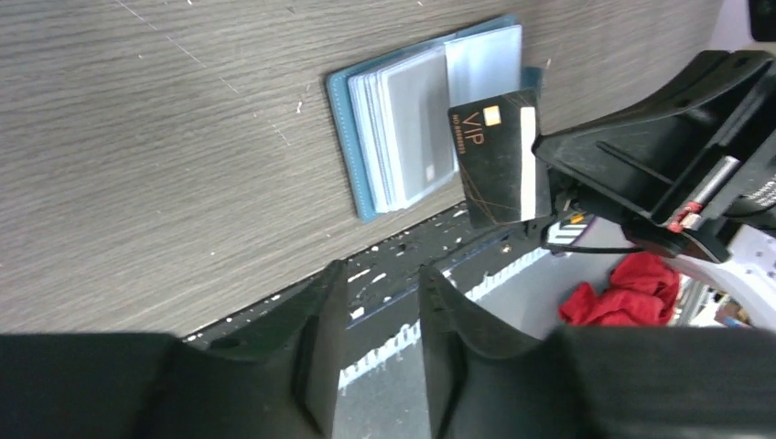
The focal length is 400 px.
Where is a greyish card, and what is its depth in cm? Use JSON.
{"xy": [416, 119], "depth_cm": 25.3}
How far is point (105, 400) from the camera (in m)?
0.03
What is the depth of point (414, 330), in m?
0.37
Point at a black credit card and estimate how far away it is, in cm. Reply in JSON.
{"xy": [499, 155], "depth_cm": 24.9}
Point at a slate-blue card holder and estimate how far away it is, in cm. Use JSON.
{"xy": [393, 137], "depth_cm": 24.7}
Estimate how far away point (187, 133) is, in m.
0.20
